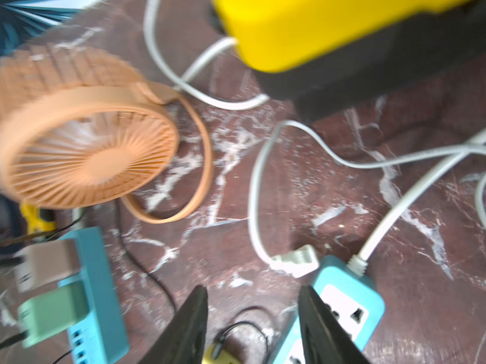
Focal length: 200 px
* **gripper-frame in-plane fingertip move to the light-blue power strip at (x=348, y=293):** 3 in to the right and 2 in down
